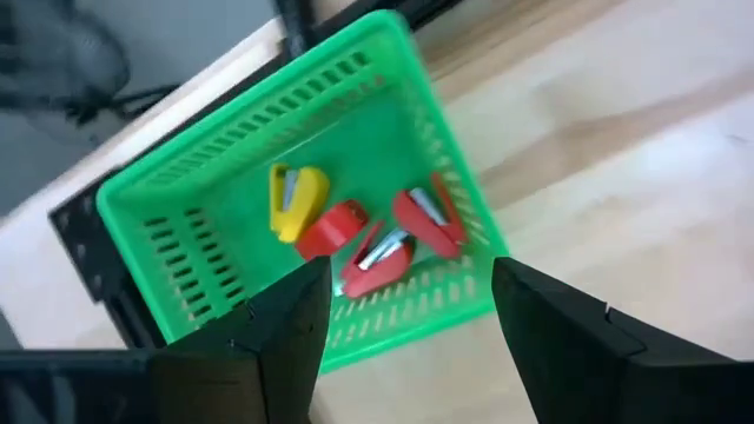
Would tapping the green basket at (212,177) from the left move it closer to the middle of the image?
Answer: Yes.
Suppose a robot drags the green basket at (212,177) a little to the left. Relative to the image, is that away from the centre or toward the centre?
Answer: Away from the centre.
